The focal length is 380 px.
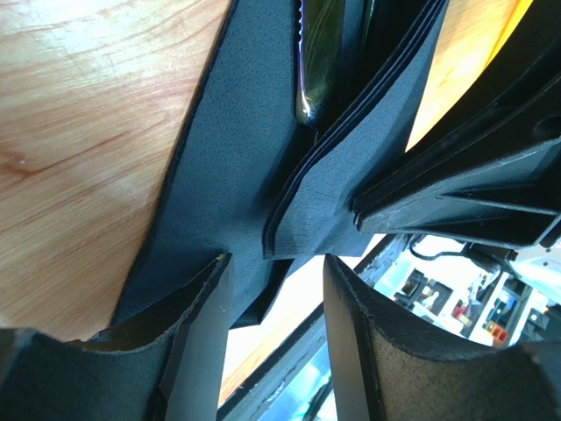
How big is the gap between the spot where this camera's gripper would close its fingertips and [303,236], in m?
0.02

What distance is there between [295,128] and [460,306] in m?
4.66

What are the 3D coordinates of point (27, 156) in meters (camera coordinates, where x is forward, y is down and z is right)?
(0.068, -0.010, -0.046)

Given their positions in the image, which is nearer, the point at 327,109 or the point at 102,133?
the point at 102,133

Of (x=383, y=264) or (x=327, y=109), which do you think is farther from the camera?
(x=383, y=264)

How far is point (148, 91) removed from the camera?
8.1 cm

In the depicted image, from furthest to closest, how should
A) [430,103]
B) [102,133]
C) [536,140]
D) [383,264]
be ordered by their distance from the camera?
[383,264]
[430,103]
[536,140]
[102,133]

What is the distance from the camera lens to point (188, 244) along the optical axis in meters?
0.12

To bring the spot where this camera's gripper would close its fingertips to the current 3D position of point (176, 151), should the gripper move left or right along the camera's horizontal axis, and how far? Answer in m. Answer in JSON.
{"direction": "left", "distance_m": 0.025}

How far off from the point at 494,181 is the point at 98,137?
5.86 inches

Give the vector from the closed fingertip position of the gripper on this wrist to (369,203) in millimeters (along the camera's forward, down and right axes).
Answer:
(20, -23, 41)

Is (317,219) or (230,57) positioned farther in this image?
(317,219)

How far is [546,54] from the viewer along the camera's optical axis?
13.6 centimetres

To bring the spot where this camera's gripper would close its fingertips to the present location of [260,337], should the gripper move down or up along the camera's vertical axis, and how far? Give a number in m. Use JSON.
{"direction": "down", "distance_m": 0.068}

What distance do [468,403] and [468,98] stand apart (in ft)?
0.48

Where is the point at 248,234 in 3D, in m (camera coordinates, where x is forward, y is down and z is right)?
(0.148, 0.009, -0.012)

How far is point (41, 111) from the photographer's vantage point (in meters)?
0.07

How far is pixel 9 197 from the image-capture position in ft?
0.23

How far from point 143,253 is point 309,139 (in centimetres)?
7.2

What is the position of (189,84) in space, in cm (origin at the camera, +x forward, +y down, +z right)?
(8.8, -2.9, -2.1)

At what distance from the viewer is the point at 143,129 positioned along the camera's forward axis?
8.5 centimetres

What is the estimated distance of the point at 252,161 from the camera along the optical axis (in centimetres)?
12.3

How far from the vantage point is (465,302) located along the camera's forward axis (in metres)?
4.22

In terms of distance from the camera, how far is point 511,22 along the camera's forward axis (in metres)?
0.30

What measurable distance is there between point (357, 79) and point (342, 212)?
2.37 inches

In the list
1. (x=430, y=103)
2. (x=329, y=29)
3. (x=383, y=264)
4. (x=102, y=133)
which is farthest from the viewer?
(x=383, y=264)

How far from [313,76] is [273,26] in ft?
0.08
